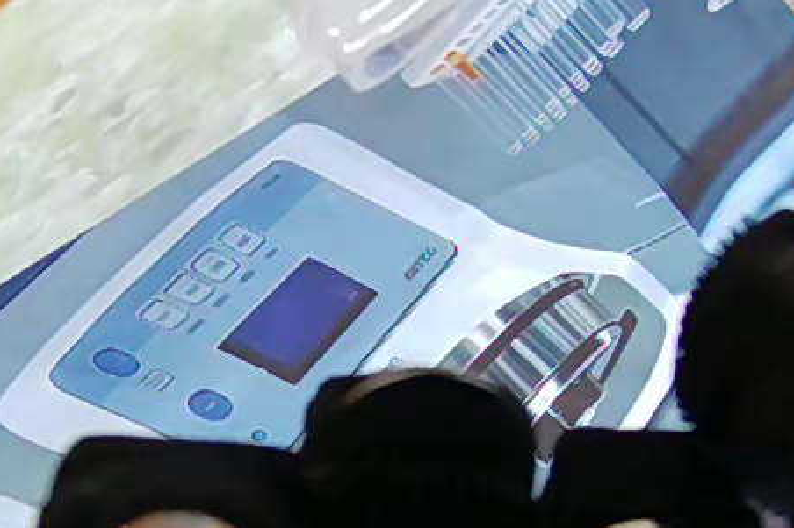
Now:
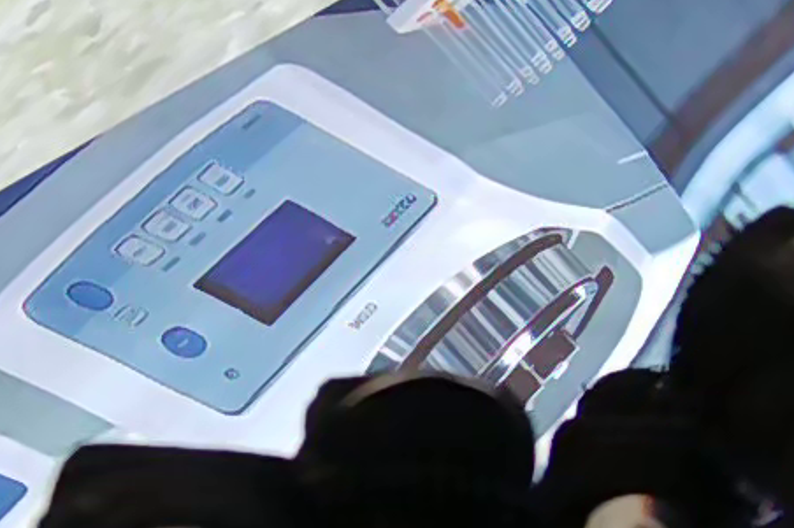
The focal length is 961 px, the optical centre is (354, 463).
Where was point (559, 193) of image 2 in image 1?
[579, 238]
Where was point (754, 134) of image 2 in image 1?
[771, 170]
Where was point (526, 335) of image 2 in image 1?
[552, 383]
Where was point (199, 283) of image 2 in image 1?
[223, 344]
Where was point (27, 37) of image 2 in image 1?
[53, 123]
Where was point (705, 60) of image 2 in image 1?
[718, 99]
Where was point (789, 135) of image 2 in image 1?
out of view
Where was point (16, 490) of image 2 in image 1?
out of view
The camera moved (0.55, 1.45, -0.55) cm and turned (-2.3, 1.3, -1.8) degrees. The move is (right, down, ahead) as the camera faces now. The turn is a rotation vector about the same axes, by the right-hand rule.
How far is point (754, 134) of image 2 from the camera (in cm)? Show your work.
Same point in image 1: (771, 170)
Lens distortion: small
With the camera's turn undone = (771, 170) rotated by (2.3, -1.3, 1.8) degrees = (760, 143)
Shift in y = 143 − 134 = 9 px, too small to triangulate
Depth ≈ 116.0 cm
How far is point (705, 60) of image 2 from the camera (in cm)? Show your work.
Same point in image 1: (718, 99)
Lens distortion: small
With the camera's turn undone = (718, 99) rotated by (2.3, -1.3, 1.8) degrees = (711, 69)
Shift in y = 69 − 60 = 9 px, too small to triangulate
Depth ≈ 113.9 cm
